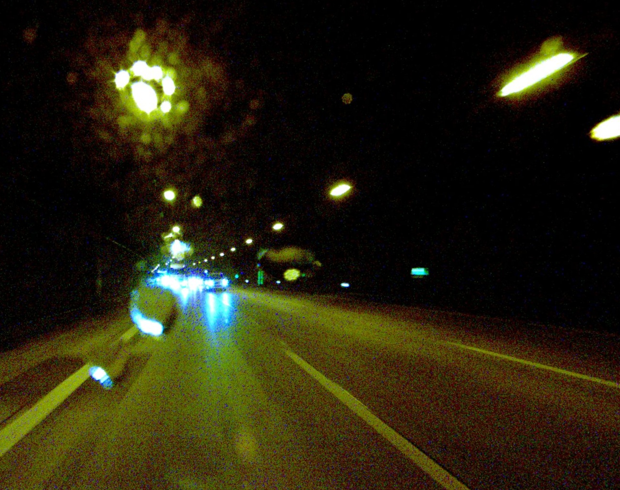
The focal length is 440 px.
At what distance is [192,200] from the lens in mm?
23296

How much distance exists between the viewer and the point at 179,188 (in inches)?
720

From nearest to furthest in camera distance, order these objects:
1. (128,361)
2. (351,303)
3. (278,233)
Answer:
(128,361) < (351,303) < (278,233)

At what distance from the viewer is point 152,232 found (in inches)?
1294

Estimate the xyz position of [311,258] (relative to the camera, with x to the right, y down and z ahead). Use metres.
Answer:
(0.01, 1.15, 39.42)

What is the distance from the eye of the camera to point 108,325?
14.1 meters

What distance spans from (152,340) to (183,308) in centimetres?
1098

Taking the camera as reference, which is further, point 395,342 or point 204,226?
point 204,226

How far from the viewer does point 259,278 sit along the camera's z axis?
202ft

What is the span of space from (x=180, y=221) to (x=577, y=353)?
24301 mm

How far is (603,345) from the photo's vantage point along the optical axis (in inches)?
410

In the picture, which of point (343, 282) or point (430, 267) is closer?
point (430, 267)

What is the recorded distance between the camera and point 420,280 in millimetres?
22240

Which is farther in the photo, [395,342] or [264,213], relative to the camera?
[264,213]

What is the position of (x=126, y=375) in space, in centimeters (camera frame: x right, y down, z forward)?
(-307, 221, 682)

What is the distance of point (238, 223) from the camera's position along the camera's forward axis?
1208 inches

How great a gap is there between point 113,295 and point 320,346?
22963 mm

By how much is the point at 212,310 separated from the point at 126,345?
32.5ft

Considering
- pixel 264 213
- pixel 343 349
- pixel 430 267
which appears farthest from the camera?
pixel 264 213

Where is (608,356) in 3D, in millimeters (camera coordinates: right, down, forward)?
(5117, 2016, 9208)

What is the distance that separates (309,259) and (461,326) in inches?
1058

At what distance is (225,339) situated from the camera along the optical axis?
35.5ft

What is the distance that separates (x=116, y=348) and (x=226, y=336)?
121 inches
